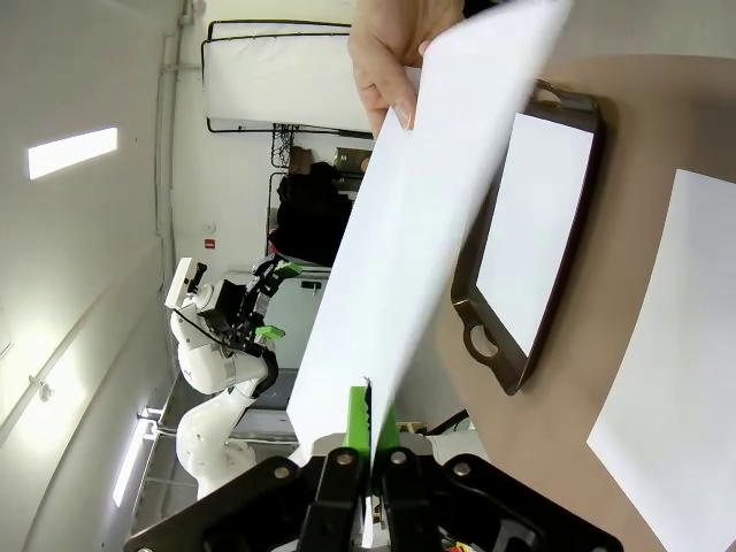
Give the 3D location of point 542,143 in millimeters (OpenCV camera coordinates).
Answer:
(227, -194, 500)

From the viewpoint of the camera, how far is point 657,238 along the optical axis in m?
0.315

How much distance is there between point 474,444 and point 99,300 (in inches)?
111.69

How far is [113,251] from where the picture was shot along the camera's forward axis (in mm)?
2823

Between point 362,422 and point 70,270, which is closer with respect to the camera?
point 362,422

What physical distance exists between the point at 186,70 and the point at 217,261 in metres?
2.125

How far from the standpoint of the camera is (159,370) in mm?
4011

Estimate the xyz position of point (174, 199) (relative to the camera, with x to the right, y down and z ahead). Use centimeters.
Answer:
(-213.9, -96.5, 408.8)

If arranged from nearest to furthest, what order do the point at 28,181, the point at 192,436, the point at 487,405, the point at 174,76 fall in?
the point at 487,405
the point at 192,436
the point at 28,181
the point at 174,76

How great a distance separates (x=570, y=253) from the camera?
42.9 cm

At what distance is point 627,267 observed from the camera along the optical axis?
357 millimetres

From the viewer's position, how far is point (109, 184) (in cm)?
265.4

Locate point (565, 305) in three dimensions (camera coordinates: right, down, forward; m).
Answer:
(0.231, 0.020, 0.460)

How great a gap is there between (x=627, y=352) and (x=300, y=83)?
375.1 cm

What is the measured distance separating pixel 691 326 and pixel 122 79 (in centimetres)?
357.7

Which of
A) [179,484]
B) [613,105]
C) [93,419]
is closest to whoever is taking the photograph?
[613,105]

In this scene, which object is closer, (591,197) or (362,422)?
(362,422)

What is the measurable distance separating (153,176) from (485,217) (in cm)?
376.2

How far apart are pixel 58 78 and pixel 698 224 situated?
2.838m

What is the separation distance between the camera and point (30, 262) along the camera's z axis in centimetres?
172.8

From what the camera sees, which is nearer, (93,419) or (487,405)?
(487,405)

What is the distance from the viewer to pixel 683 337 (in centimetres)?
27.8

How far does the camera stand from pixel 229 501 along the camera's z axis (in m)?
0.084
